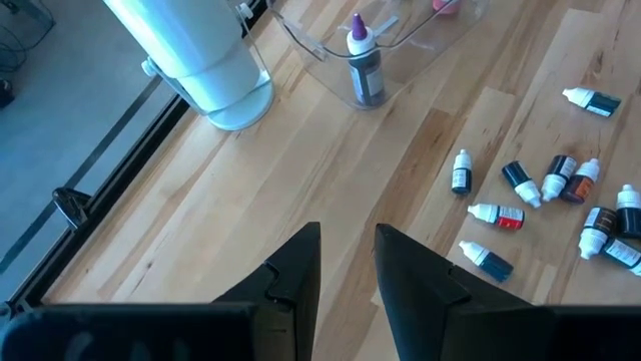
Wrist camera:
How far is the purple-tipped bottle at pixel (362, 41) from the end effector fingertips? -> 0.273 m
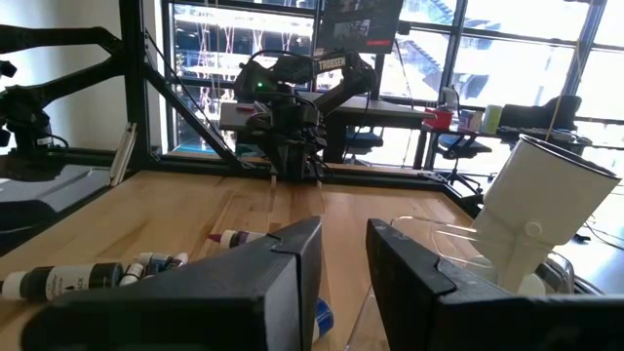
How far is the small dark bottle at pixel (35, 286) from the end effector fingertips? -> 0.368 m
